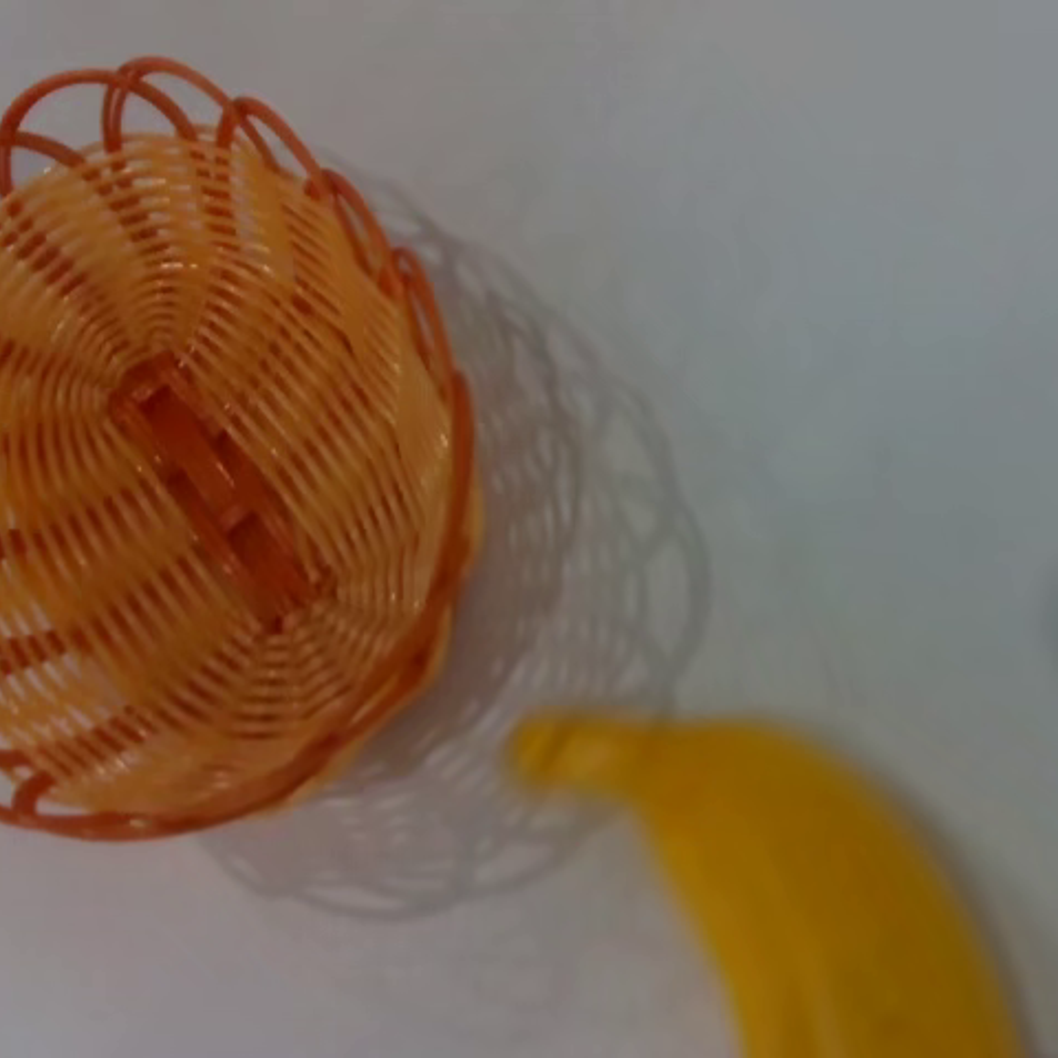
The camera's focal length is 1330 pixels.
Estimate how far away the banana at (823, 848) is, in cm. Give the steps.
Real size ≈ 3.6 cm
Opposite edges: (708, 942), (886, 797)
Size in the image = √((886 - 708)² + (942 - 797)²) = 230 px
Distance = focal length · real size / size in the image = 1330 · 3.6 / 230 = 20.8 cm
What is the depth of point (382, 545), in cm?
26.1
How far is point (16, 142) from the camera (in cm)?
32.1
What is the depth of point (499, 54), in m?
0.316
